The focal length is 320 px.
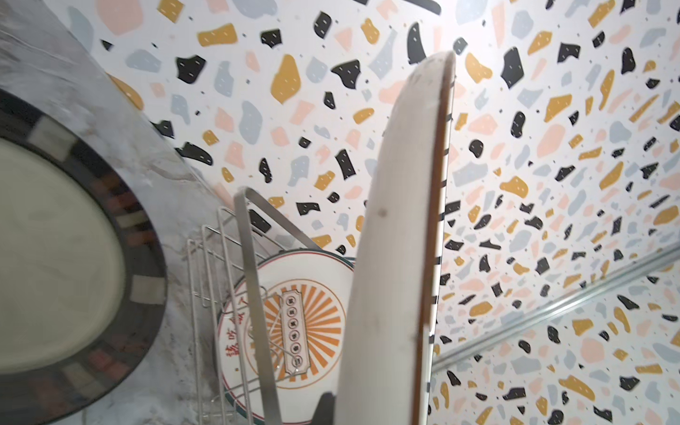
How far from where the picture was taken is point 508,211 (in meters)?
0.680

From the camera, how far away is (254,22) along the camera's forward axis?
1.443ft

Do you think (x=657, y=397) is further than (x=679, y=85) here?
Yes

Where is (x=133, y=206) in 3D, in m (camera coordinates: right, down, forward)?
(-0.197, -0.004, 0.316)

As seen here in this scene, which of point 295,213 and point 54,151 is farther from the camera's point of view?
point 295,213

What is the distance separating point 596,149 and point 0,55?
0.883 meters

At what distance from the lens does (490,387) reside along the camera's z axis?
0.836 metres

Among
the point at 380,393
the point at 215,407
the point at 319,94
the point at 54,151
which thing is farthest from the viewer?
the point at 319,94

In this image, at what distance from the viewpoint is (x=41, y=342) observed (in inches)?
8.46

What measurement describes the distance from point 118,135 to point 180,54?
0.137 metres

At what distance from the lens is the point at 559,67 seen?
0.531m

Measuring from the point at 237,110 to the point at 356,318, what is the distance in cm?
48.8

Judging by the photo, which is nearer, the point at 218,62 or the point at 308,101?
the point at 218,62

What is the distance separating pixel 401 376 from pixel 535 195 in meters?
0.744

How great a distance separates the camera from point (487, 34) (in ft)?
1.595

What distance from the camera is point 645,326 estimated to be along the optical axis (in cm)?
75.9

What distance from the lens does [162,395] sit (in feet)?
0.898

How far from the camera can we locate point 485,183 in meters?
0.632

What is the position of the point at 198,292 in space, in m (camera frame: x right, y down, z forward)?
(-0.164, 0.088, 0.376)

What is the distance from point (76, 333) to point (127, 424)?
7.3cm

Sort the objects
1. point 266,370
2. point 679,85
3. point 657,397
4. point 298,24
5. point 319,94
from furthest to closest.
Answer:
point 657,397 → point 679,85 → point 319,94 → point 298,24 → point 266,370

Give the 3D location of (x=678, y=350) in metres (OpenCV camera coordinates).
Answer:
(0.815, 0.308, 0.704)

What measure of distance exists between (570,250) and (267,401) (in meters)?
0.844
